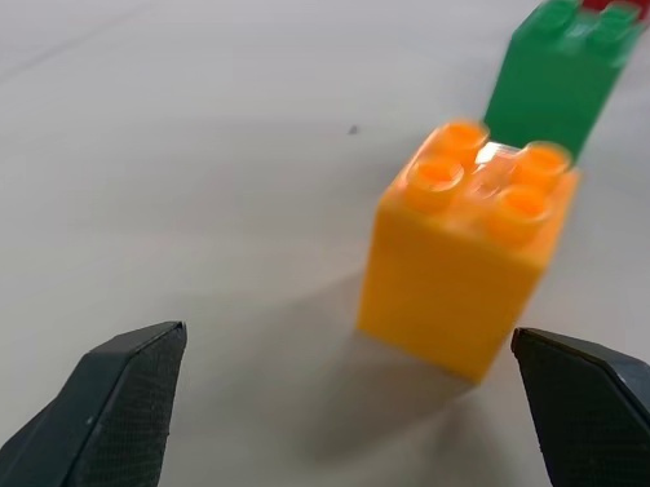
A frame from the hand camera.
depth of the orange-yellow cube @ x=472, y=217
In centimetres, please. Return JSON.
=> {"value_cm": 9.4}
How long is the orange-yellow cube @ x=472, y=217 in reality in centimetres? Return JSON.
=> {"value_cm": 4.9}
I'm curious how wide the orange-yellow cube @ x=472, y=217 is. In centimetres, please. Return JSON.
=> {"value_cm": 3.1}
